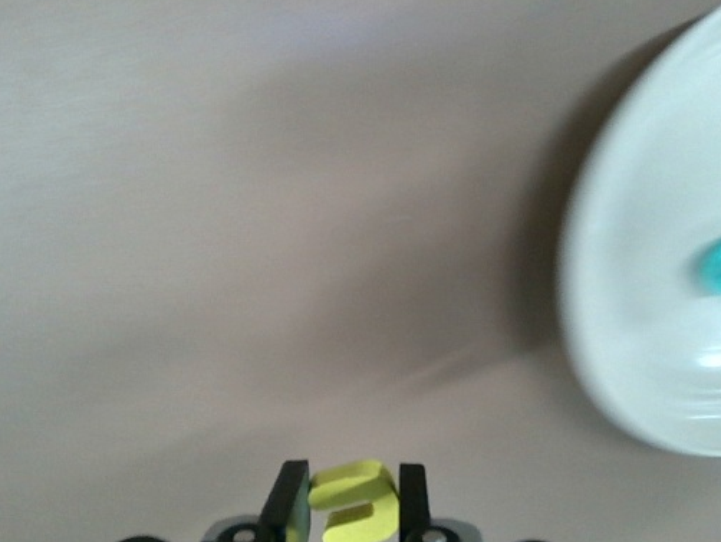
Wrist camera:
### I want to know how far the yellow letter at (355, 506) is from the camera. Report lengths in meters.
Roughly 0.143 meters from the viewpoint.

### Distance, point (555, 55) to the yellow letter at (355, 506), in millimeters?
I'd say 168 millimeters.

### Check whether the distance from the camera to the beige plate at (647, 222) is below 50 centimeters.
Yes.

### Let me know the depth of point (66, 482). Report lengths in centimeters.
Depth: 23.6 centimeters.

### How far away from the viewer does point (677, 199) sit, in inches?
It's 8.6 inches away.

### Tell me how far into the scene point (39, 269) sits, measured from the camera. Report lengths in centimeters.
Point (39, 269) sits about 20.8 centimeters away.

